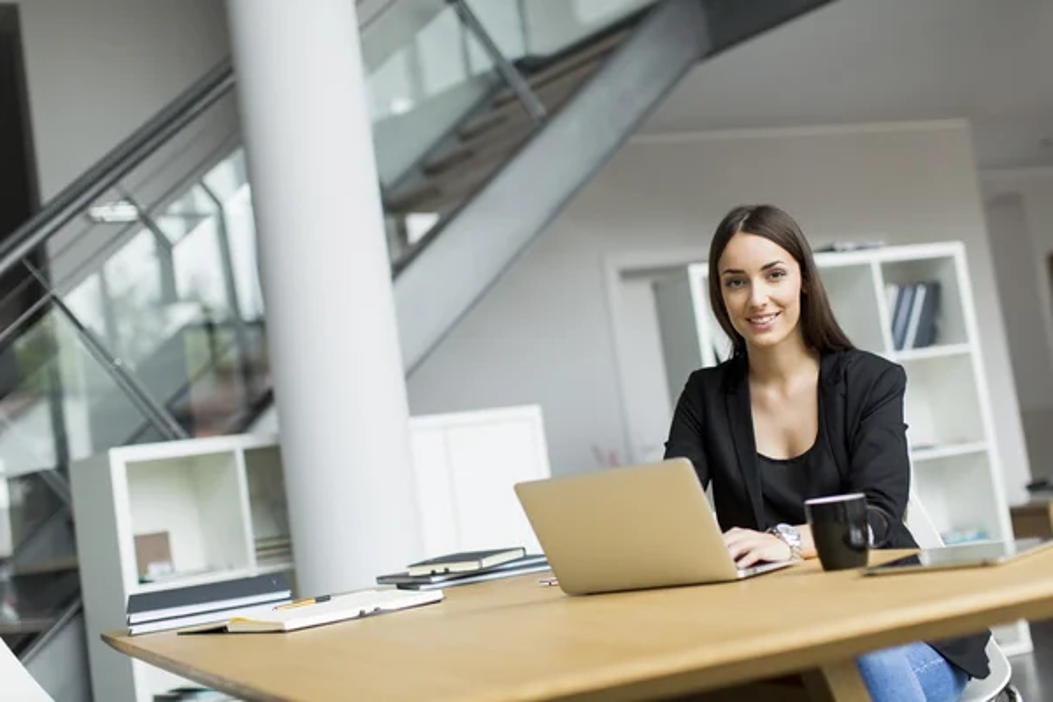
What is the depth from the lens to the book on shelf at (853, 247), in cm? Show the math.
Opposite edges: (817, 247), (883, 246)
Physical size parallel to the image plane ≈ 25.5 cm
Apparent size = √((883 − 817)² + (247 − 246)²) = 66 px
Focal length ≈ 1470 px
Depth = focal length × physical size / apparent size = 1470 × 25.5 / 66 = 568.0 cm
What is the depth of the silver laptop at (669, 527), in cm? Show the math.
Opposite edges: (514, 487), (792, 563)
Physical size parallel to the image plane ≈ 37.5 cm
Apparent size = √((792 − 514)² + (563 − 487)²) = 288 px
Depth = focal length × physical size / apparent size = 1470 × 37.5 / 288 = 191.4 cm
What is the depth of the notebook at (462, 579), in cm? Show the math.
Opposite edges: (379, 584), (547, 560)
Physical size parallel to the image plane ≈ 30.2 cm
Apparent size = √((547 − 379)² + (584 − 560)²) = 170 px
Depth = focal length × physical size / apparent size = 1470 × 30.2 / 170 = 261.1 cm
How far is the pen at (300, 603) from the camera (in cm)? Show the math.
Opposite edges: (275, 607), (332, 598)
Physical size parallel to the image plane ≈ 9.2 cm
Apparent size = √((332 − 275)² + (607 − 598)²) = 58 px
Depth = focal length × physical size / apparent size = 1470 × 9.2 / 58 = 233.2 cm
